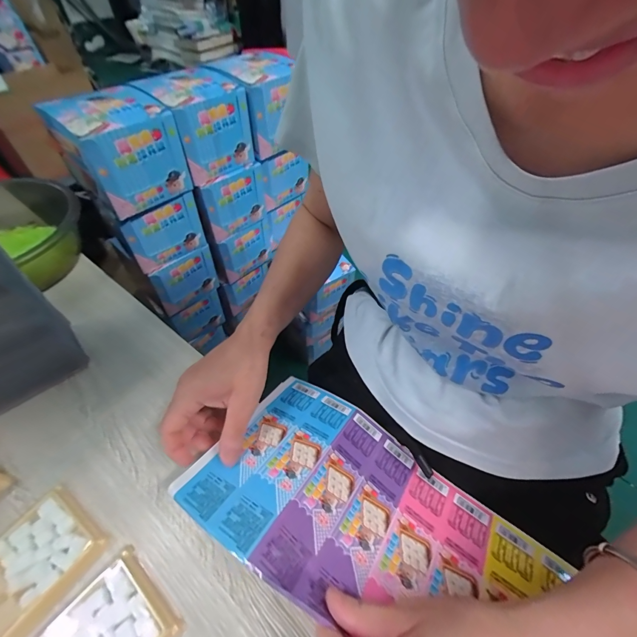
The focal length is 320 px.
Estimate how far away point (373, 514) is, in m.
0.26
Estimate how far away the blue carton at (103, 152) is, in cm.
53.4
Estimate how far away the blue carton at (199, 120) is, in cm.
61.0
